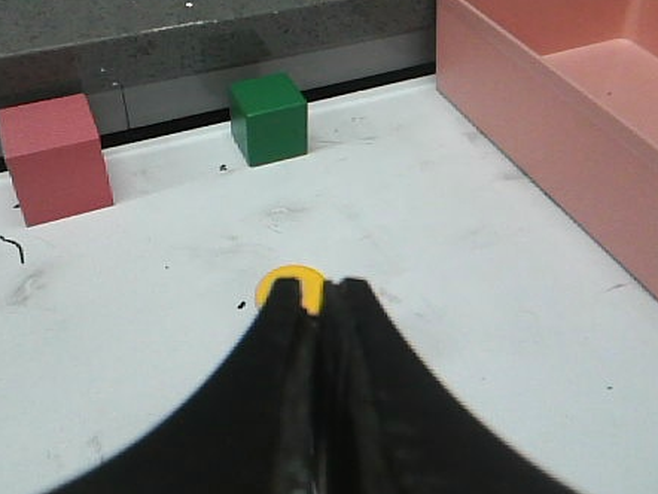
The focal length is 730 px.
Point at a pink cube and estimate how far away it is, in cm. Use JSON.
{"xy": [48, 137], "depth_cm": 48.6}
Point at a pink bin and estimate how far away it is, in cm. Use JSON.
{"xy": [633, 72], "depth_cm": 67.3}
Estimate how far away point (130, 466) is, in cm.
6.6
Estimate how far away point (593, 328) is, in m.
0.440
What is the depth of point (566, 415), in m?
0.394
